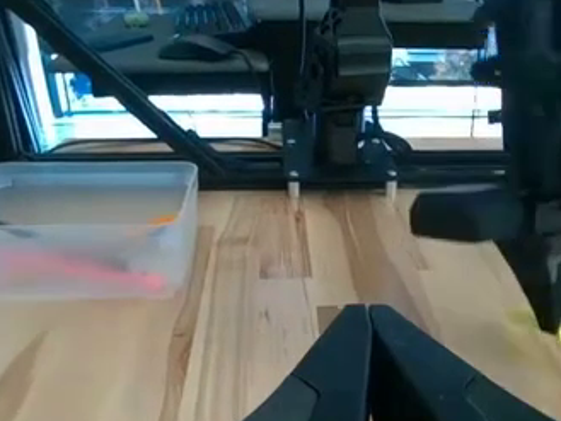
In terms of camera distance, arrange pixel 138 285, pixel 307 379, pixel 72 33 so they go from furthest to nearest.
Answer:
pixel 72 33 > pixel 138 285 > pixel 307 379

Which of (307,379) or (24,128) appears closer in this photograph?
(307,379)

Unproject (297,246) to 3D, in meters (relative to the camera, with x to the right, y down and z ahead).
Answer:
(0.017, 0.033, 0.500)

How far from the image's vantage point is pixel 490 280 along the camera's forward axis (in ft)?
1.459

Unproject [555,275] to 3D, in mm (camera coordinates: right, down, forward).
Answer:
(169, 40, 326)

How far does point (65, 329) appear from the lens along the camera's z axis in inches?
15.65

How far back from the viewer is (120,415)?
0.322 m

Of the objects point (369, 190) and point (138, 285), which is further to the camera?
point (369, 190)

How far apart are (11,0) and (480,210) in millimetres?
462

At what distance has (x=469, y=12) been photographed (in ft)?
3.180

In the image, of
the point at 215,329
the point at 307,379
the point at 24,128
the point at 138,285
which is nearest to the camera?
the point at 307,379

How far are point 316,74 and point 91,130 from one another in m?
0.323

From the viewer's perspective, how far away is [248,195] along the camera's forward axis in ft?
1.977

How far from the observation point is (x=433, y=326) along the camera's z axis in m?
0.392

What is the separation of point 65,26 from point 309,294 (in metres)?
0.347

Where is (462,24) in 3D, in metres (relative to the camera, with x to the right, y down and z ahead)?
(0.313, -0.316, 0.932)

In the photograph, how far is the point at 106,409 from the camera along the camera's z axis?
1.073 ft

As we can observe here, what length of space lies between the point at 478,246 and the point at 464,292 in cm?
8.2

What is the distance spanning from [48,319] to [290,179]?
0.279 metres

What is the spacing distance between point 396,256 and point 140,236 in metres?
0.218

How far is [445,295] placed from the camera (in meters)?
0.426

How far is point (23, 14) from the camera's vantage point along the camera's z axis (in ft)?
1.759

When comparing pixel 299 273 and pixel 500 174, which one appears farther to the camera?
pixel 500 174
